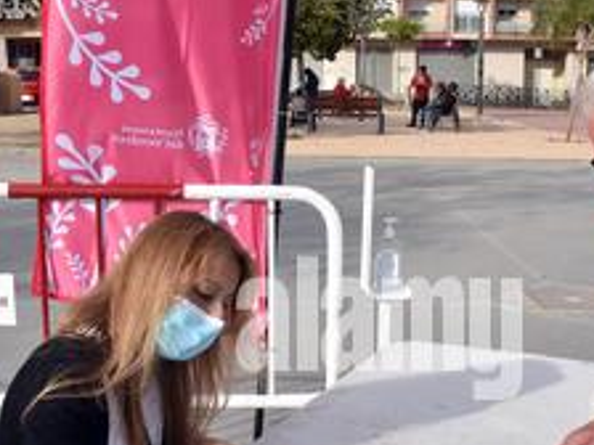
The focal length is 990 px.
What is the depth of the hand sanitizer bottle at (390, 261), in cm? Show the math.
Opposite edges: (389, 216), (389, 297)
Physical size ≈ 33.7 cm
Apparent size = 297 − 216 = 81 px
Distance from the camera = focal length × physical size ÷ apparent size = 990 × 33.7 ÷ 81 = 411.9 cm
